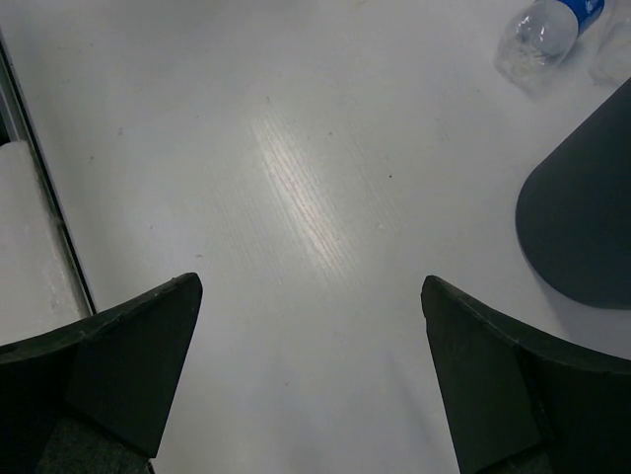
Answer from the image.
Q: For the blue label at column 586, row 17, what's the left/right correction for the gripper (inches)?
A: Right: 10 in.
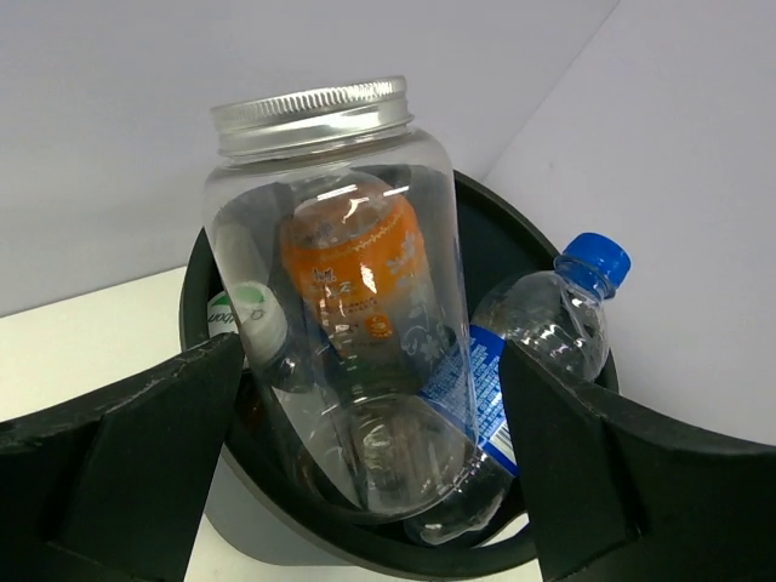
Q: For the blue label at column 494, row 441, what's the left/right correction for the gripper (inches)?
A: Right: 2 in.
